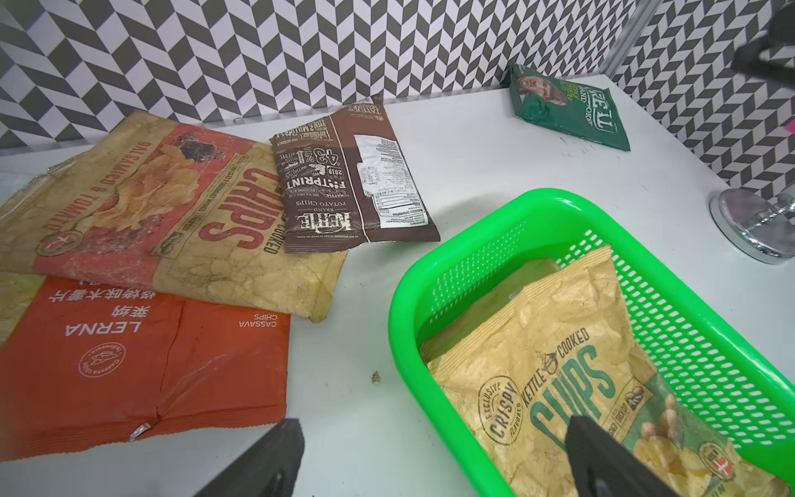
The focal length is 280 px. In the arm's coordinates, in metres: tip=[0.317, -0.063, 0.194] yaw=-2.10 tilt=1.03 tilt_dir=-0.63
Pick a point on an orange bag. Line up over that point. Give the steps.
Orange bag: at (129, 361)
Going straight down, the gripper lands at: (384, 437)
Gap right in the image: about -0.201 m
Gap up in the image: about 0.046 m
Image right, in the arm's axes = (cos(yaw), sin(yaw)) = (cos(-2.10), sin(-2.10)) = (-0.505, -0.863)
Image up, in the arm's axes = (-sin(yaw), cos(yaw)) = (0.863, -0.505)
Move = gap right * image right + gap up * image up = -0.201 * (-0.505, -0.863) + 0.046 * (0.863, -0.505) = (0.141, 0.150) m
Goal = tip + move = (0.317, -0.063) + (0.141, 0.150) = (0.458, 0.087) m
Distance to move = sqrt(0.141^2 + 0.150^2) = 0.206 m
Lined up before moving (within 0.02 m)? 0.206 >= 0.02, so no
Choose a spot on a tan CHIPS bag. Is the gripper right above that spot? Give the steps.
Tan CHIPS bag: at (550, 365)
Going straight down, the gripper lands at: (384, 437)
Gap right in the image: about 0.143 m
Gap up in the image: about 0.052 m
Image right, in the arm's axes = (cos(yaw), sin(yaw)) = (cos(-2.10), sin(-2.10)) = (-0.505, -0.863)
Image up, in the arm's axes = (-sin(yaw), cos(yaw)) = (0.863, -0.505)
Move = gap right * image right + gap up * image up = 0.143 * (-0.505, -0.863) + 0.052 * (0.863, -0.505) = (-0.027, -0.150) m
Goal = tip + move = (0.317, -0.063) + (-0.027, -0.150) = (0.290, -0.213) m
Distance to move = sqrt((-0.027)^2 + (-0.150)^2) = 0.152 m
Lined up (within 0.02 m)? 0.152 >= 0.02, so no
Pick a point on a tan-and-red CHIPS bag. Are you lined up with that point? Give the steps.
Tan-and-red CHIPS bag: at (172, 215)
Going straight down, the gripper lands at: (384, 437)
Gap right in the image: about -0.214 m
Gap up in the image: about 0.167 m
Image right, in the arm's axes = (cos(yaw), sin(yaw)) = (cos(-2.10), sin(-2.10)) = (-0.505, -0.863)
Image up, in the arm's axes = (-sin(yaw), cos(yaw)) = (0.863, -0.505)
Move = gap right * image right + gap up * image up = -0.214 * (-0.505, -0.863) + 0.167 * (0.863, -0.505) = (0.252, 0.100) m
Goal = tip + move = (0.317, -0.063) + (0.252, 0.100) = (0.569, 0.037) m
Distance to move = sqrt(0.252^2 + 0.100^2) = 0.271 m
Lined up (within 0.02 m)? 0.271 >= 0.02, so no
